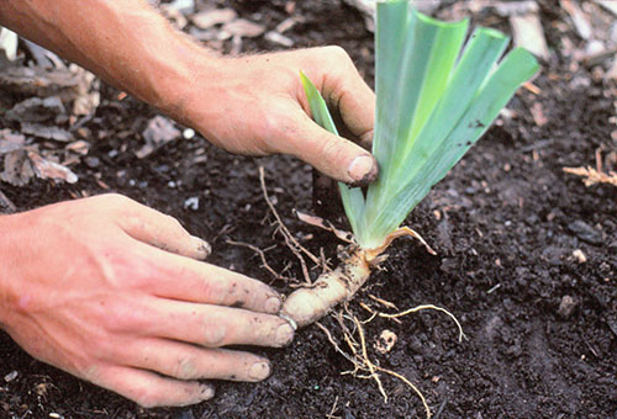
Q1. Measure the width of the root at column 339, row 281 from the image.
A1. 0.7 in

Q2. depth from camera for the green leaf at column 452, row 142
(1) 17.5 in
(2) 26.0 in
(3) 11.8 in
A2. (1) 17.5 in

Q3. how long the green leaf at column 452, row 142 in real life
(1) 7.9 in
(2) 4.9 in
A3. (2) 4.9 in

Q4. Give the depth of the root at column 339, row 281 relative to the camera.
(1) 9.2 in
(2) 20.0 in
(3) 29.5 in
(4) 13.5 in
A4. (2) 20.0 in

